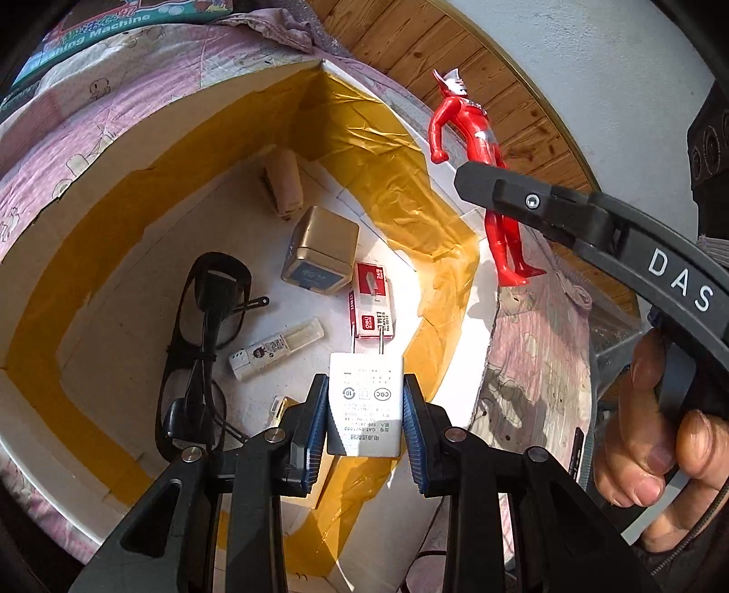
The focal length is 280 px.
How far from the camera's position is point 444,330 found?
207 millimetres

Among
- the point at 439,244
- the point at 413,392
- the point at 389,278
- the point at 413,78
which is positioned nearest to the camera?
the point at 413,392

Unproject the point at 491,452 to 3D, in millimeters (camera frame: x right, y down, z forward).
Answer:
(40, 45, 74)

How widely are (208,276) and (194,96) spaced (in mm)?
117

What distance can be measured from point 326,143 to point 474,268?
17.8 centimetres

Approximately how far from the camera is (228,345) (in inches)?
7.47

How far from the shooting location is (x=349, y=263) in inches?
8.36

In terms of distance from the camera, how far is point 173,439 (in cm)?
13.2

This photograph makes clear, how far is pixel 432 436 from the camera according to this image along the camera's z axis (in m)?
0.081

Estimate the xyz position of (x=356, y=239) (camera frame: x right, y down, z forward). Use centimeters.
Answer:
(-0.7, -5.6, 22.1)

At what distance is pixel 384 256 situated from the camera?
299 millimetres

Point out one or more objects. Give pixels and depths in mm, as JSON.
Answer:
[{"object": "charger", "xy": [366, 410], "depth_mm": 104}, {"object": "box", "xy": [192, 114], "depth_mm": 107}]

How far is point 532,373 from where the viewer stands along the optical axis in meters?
0.430

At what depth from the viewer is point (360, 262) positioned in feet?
0.914

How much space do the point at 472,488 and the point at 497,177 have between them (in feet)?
0.351

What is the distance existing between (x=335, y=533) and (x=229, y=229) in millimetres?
244

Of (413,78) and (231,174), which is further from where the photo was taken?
(413,78)

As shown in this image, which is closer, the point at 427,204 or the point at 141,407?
the point at 141,407
